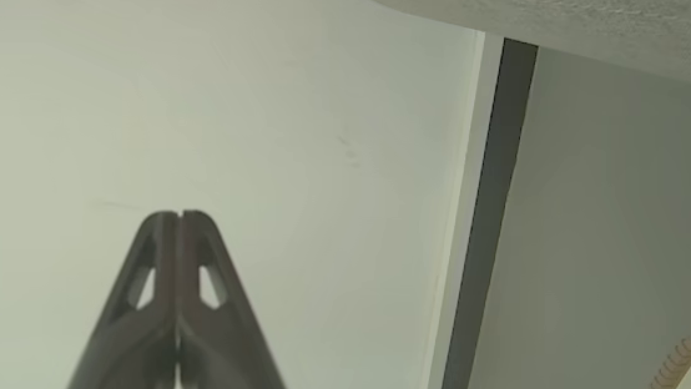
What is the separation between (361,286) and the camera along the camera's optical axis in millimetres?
780

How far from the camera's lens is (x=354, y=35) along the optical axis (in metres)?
0.645

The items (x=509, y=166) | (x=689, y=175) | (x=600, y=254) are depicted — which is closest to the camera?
(x=689, y=175)

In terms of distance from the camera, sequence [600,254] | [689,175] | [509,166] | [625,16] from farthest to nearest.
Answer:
[509,166] → [600,254] → [689,175] → [625,16]

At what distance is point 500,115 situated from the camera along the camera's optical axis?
0.732 m

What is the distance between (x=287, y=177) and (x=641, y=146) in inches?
13.12

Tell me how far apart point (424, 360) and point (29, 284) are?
1.737 ft

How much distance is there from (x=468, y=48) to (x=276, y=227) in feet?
0.925

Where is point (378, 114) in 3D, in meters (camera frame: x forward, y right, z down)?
(0.690, 0.033, -0.087)

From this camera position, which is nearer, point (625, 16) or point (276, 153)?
point (625, 16)

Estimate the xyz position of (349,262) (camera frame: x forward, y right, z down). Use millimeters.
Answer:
(760, 4, 83)

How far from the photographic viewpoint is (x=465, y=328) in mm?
850

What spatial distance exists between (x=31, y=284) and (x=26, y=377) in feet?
0.447

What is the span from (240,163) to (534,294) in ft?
1.212

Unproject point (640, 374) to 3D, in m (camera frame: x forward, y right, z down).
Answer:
(0.630, 0.270, 0.169)

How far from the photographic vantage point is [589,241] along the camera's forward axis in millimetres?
676

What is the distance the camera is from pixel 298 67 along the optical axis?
63.9 centimetres

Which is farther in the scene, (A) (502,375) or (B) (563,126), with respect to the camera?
(A) (502,375)

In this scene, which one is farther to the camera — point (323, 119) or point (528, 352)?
point (528, 352)

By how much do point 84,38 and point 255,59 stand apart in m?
0.172

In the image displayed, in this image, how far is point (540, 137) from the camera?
729 mm

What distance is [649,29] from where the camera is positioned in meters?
0.212

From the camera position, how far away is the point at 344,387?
0.842m
